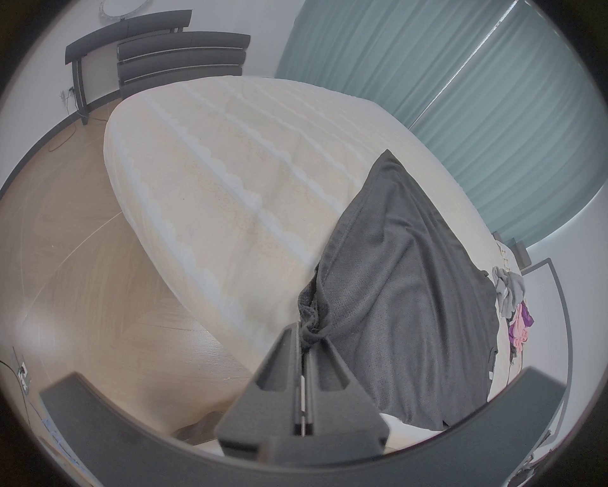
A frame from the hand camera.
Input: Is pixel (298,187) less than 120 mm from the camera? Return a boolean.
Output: false
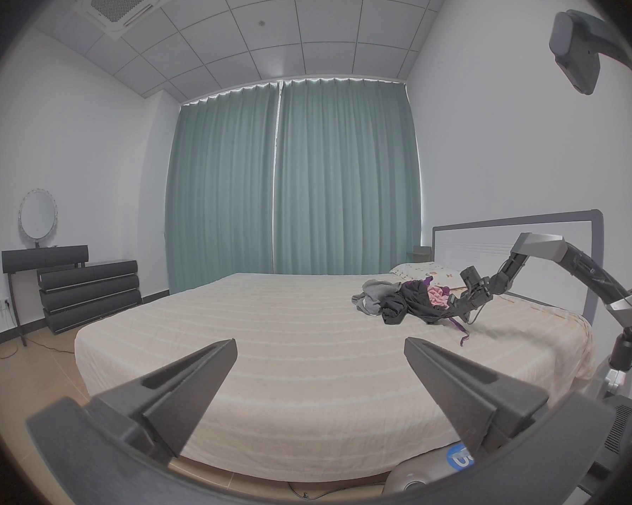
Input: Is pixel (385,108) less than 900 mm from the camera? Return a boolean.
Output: false
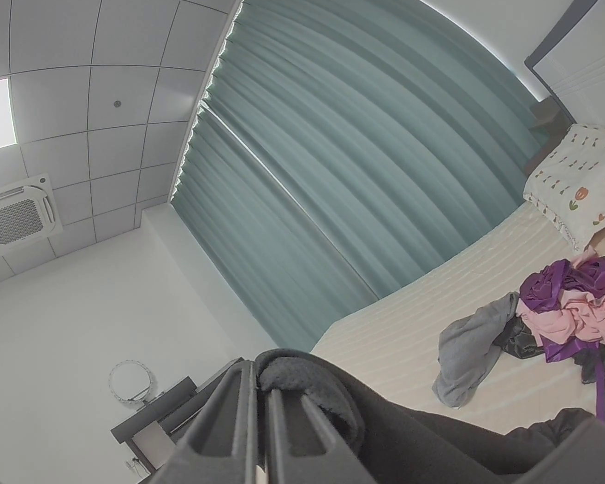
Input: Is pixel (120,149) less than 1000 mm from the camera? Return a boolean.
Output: false
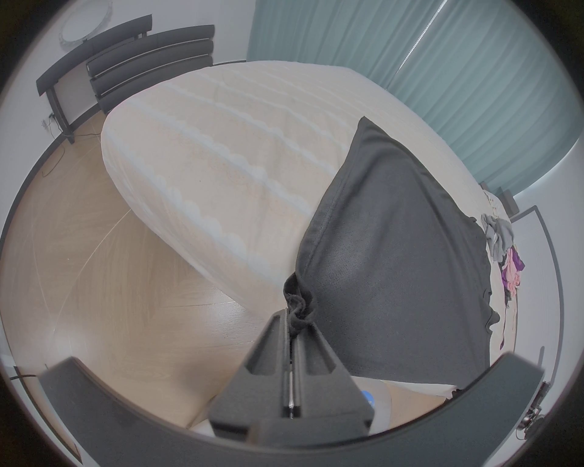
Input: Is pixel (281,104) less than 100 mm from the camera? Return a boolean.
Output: false
